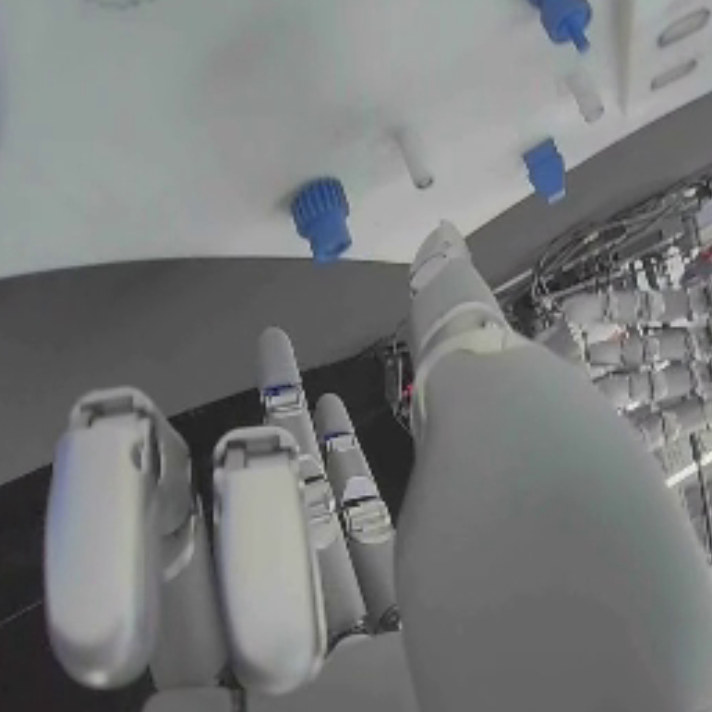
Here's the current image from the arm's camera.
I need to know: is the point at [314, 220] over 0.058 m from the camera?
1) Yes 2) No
1) Yes
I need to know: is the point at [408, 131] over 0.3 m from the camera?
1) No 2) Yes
1) No
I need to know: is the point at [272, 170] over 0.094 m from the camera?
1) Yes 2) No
1) Yes
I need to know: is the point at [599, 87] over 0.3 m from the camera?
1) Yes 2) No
2) No
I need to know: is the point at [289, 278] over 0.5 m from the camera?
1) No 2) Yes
1) No
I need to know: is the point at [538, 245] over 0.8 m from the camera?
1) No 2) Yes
1) No
